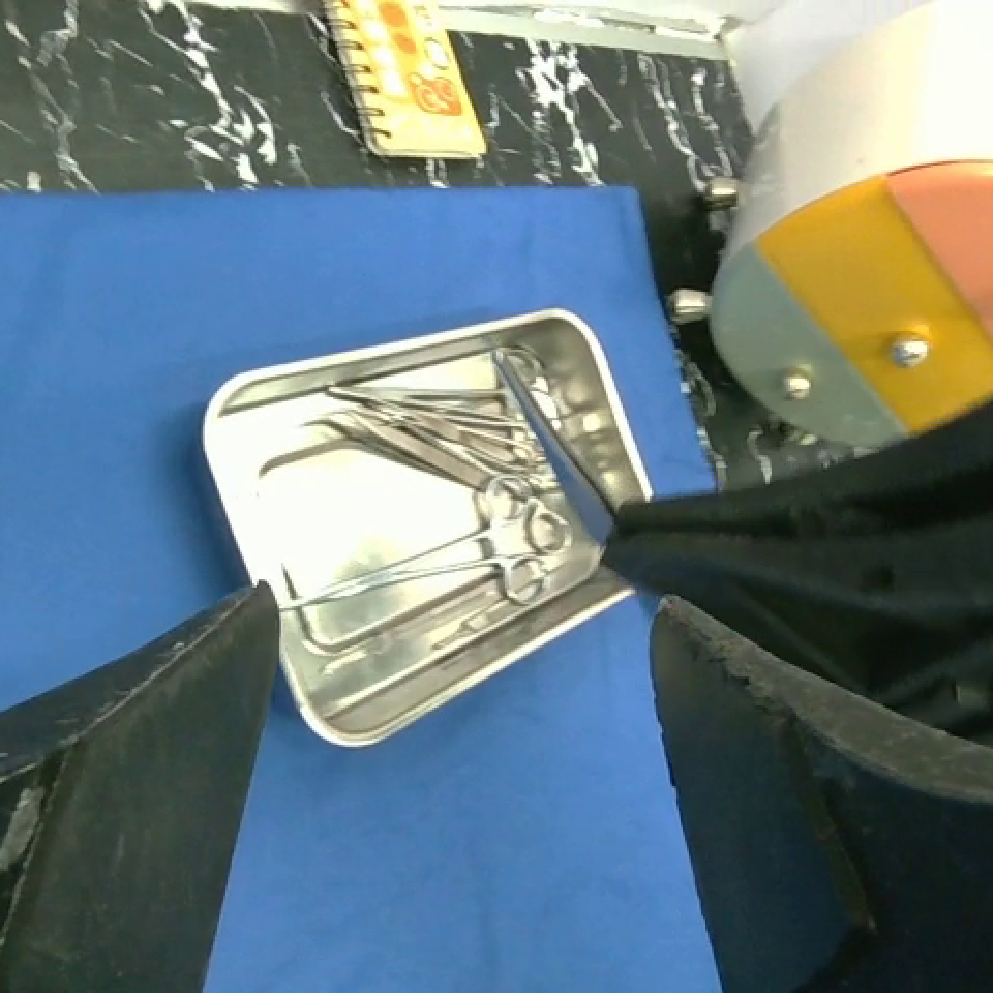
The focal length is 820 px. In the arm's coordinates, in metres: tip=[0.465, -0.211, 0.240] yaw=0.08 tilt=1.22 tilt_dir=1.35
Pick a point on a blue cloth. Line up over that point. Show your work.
Blue cloth: pixel (29, 350)
Going straight down, the gripper lands at: (106, 653)
Offset right in the image ≈ -0.042 m
Offset up in the image ≈ 0.115 m
Image right, in the arm's axes = (cos(yaw), sin(yaw)) = (cos(0.08), sin(0.08)) = (0.997, 0.080)
Image up, in the arm's axes = (-sin(yaw), cos(yaw)) = (-0.080, 0.997)
Move = offset right × image right + offset up × image up = -0.042 × (0.997, 0.080) + 0.115 × (-0.080, 0.997) = (-0.051, 0.111) m
New position = tip + move = (0.465, -0.211) + (-0.051, 0.111) = (0.414, -0.100) m
Length of the move = √((-0.051)² + 0.111²) = 0.122 m
Lined up to begin with (within 0.02 m)? 0.122 ≥ 0.02, so no
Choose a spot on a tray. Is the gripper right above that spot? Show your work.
Tray: pixel (323, 512)
Going straight down, the gripper lands at: (106, 653)
Offset right in the image ≈ 0.090 m
Offset up in the image ≈ 0.070 m
Image right, in the arm's axes = (cos(yaw), sin(yaw)) = (cos(0.08), sin(0.08)) = (0.997, 0.080)
Image up, in the arm's axes = (-sin(yaw), cos(yaw)) = (-0.080, 0.997)
Move = offset right × image right + offset up × image up = 0.090 × (0.997, 0.080) + 0.070 × (-0.080, 0.997) = (0.084, 0.077) m
New position = tip + move = (0.465, -0.211) + (0.084, 0.077) = (0.549, -0.134) m
Length of the move = √(0.084² + 0.077²) = 0.114 m
Lined up (within 0.02 m)? 0.114 ≥ 0.02, so no
